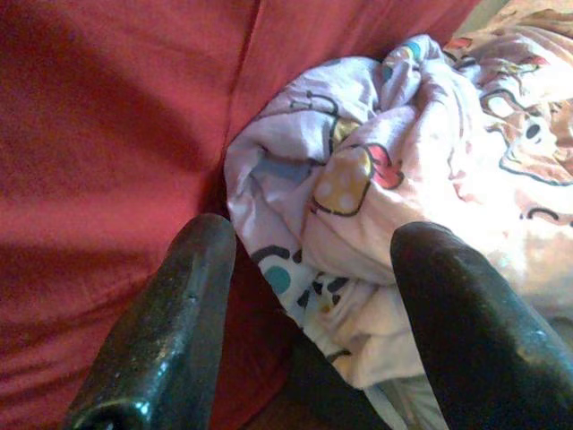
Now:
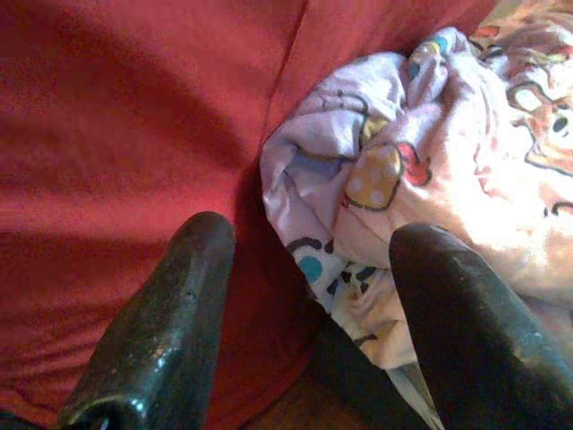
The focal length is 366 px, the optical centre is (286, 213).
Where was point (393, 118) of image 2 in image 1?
[364, 120]
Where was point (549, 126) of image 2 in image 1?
[522, 133]
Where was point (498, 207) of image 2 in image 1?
[473, 212]
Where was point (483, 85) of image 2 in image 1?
[456, 89]
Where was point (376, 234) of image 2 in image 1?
[346, 241]
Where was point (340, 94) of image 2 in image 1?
[309, 95]
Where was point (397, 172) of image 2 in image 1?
[367, 174]
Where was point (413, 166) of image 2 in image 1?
[384, 168]
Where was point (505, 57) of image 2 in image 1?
[478, 67]
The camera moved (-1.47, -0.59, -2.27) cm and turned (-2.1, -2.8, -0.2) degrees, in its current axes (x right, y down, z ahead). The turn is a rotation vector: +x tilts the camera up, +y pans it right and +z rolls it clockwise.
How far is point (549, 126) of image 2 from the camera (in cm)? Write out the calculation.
Match in image 1: (522, 133)
Lens distortion: small
Without the rotation = (522, 133) rotated by (2.1, 2.8, 0.2) degrees = (551, 117)
Shift in y = 117 - 126 = -9 px, too small to triangulate
Estimated depth ~ 46.8 cm
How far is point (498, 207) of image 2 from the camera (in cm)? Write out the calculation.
Match in image 1: (473, 212)
Lens distortion: small
Without the rotation = (473, 212) rotated by (2.1, 2.8, 0.2) degrees = (496, 199)
Shift in y = 199 - 207 = -8 px, too small to triangulate
Estimated depth ~ 34.4 cm
